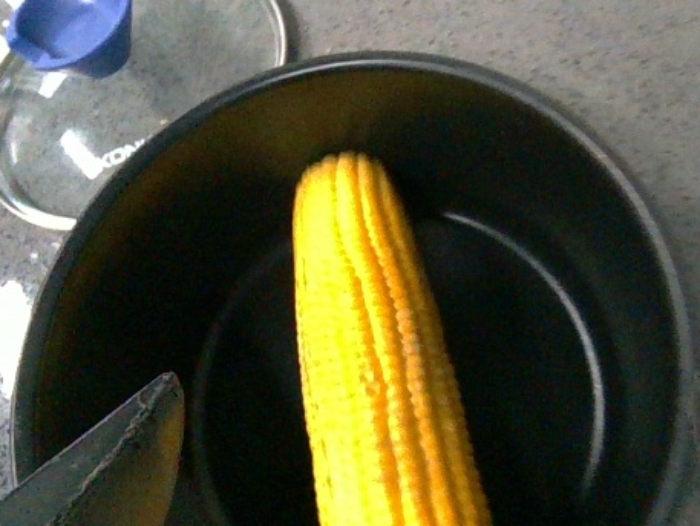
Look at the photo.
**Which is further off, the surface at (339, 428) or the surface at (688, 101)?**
The surface at (688, 101).

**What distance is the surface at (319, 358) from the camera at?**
19 cm.

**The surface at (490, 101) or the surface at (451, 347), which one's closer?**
The surface at (490, 101).

